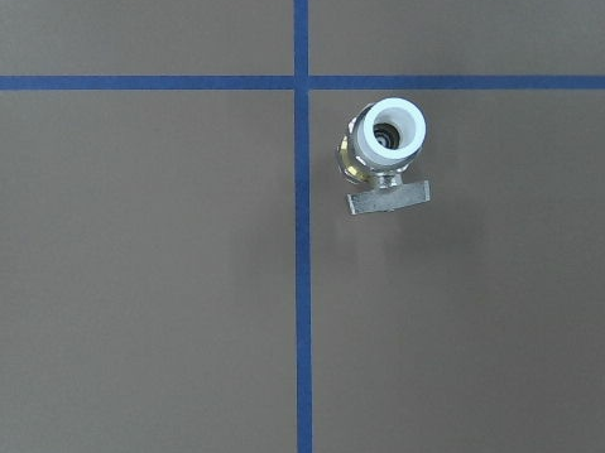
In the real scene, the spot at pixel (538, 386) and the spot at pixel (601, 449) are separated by 60 millimetres, point to point.
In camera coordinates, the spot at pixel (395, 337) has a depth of 401 millimetres.
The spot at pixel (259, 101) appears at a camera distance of 403 millimetres.
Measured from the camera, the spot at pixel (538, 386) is 407 millimetres away.
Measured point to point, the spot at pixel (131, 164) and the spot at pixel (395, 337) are 214 millimetres apart.
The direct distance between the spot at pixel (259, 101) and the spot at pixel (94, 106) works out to 114 millimetres.
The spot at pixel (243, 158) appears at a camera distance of 400 millimetres.
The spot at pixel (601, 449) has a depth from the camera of 408 millimetres.
